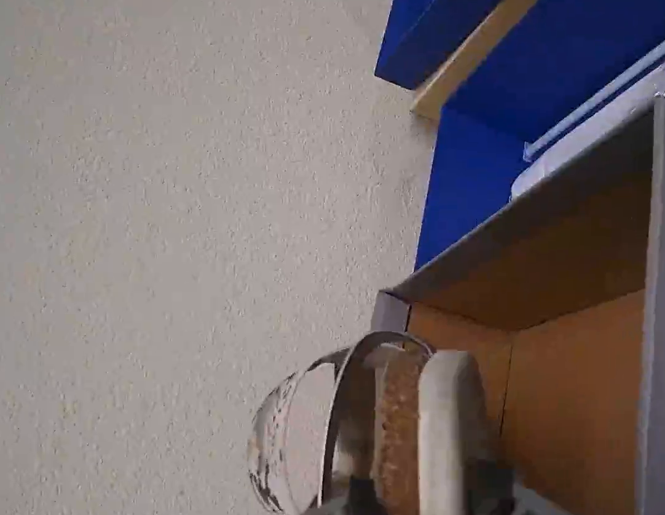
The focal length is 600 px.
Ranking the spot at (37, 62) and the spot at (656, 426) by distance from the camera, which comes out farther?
the spot at (37, 62)
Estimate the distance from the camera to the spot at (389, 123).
578mm
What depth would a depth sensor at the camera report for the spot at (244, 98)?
526mm
